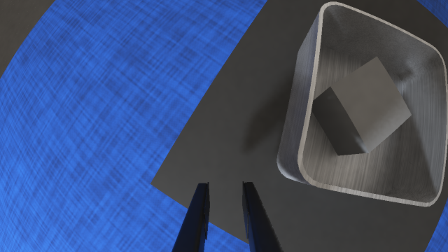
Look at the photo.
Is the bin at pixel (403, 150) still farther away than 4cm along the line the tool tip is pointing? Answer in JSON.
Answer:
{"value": false}
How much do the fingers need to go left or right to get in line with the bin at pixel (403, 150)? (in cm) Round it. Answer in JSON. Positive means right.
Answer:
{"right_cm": 15}
